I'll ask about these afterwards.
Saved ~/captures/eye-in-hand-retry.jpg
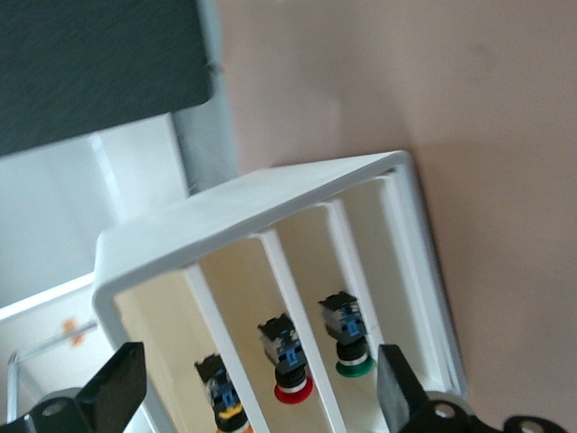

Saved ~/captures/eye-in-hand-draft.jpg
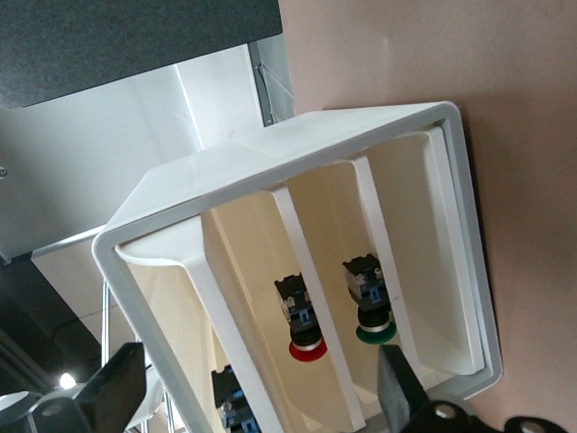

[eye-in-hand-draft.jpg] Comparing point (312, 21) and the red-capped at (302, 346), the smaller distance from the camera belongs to the red-capped at (302, 346).
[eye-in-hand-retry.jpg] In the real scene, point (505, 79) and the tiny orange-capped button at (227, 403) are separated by thirty-two centimetres, point to point.
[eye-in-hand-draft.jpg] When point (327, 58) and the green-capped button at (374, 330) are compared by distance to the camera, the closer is the green-capped button at (374, 330).
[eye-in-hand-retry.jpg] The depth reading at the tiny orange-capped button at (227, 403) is thirty-three centimetres.
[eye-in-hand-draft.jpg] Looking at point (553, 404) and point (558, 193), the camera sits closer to point (558, 193).
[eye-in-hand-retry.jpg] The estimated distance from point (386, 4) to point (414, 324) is thirty-two centimetres.
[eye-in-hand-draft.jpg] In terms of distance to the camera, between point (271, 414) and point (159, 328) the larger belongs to point (159, 328).
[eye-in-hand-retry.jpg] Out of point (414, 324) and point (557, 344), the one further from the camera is point (414, 324).
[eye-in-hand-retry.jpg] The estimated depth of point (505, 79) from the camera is twenty-seven centimetres.
